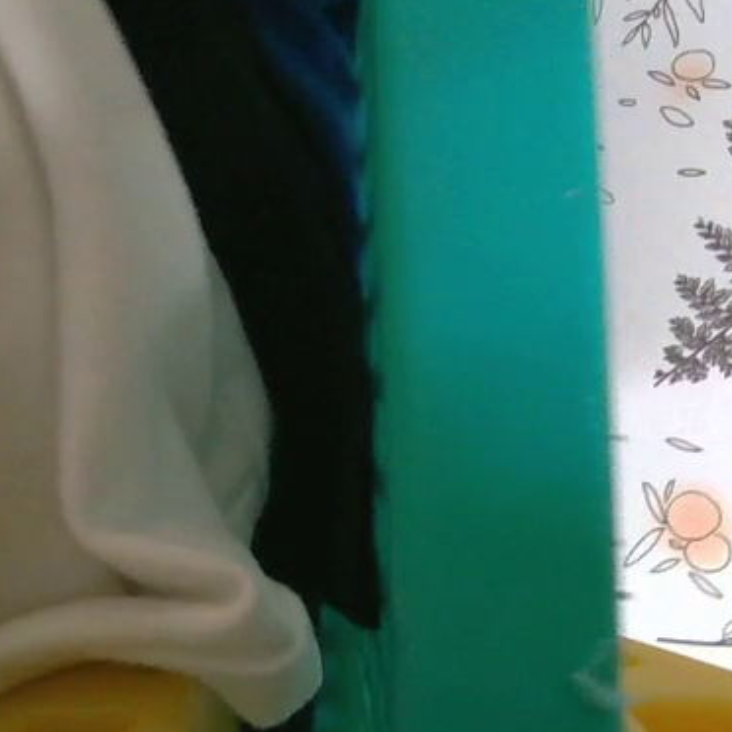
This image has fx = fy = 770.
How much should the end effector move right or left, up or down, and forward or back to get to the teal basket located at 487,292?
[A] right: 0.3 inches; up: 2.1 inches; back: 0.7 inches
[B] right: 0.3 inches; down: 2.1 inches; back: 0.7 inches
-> [A] right: 0.3 inches; up: 2.1 inches; back: 0.7 inches
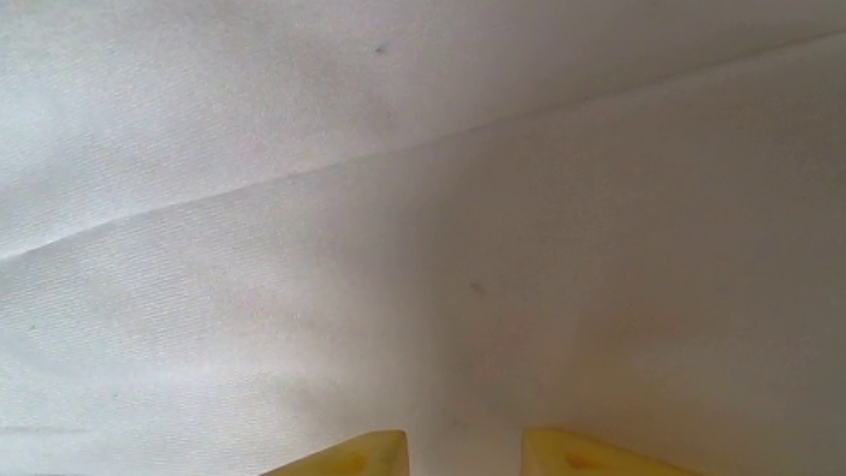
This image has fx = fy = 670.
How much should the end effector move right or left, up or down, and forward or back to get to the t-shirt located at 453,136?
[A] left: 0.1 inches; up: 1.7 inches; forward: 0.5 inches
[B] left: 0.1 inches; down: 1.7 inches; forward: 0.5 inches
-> [A] left: 0.1 inches; up: 1.7 inches; forward: 0.5 inches
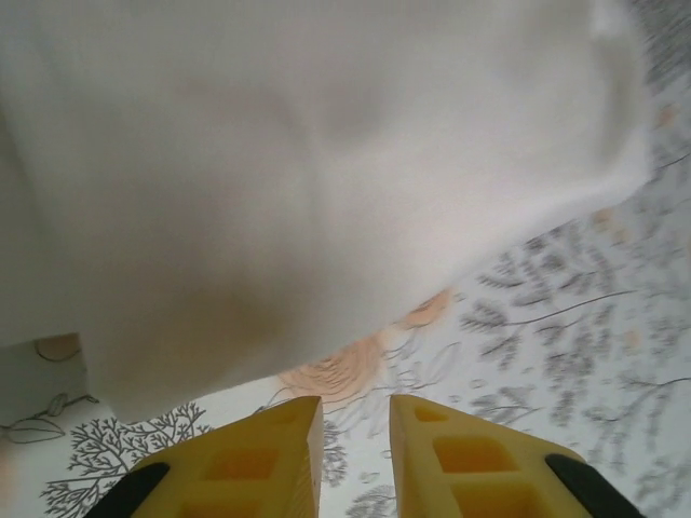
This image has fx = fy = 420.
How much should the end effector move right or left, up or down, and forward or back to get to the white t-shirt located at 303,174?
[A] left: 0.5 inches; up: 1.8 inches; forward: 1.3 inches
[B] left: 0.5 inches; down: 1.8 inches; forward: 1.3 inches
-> [A] left: 0.5 inches; up: 1.8 inches; forward: 1.3 inches
